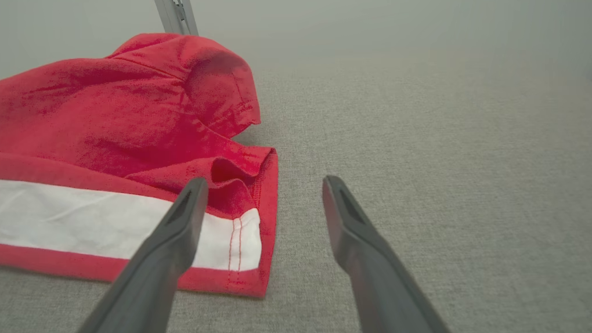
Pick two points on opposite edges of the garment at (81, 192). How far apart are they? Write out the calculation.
Physical span ≈ 13.2 cm
Endpoints: (73, 276), (94, 58)
Apparent span = √((94 - 73)² + (276 - 58)²) = 219 px
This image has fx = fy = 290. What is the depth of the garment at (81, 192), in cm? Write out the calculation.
Depth = focal length × physical span / apparent span = 290 × 13.2 / 219 = 17.5 cm
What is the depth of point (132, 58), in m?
0.192
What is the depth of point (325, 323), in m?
0.128
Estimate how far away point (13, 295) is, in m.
0.159
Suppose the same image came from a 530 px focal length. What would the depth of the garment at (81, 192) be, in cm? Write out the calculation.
Depth = focal length × physical span / apparent span = 530 × 13.2 / 219 = 31.9 cm
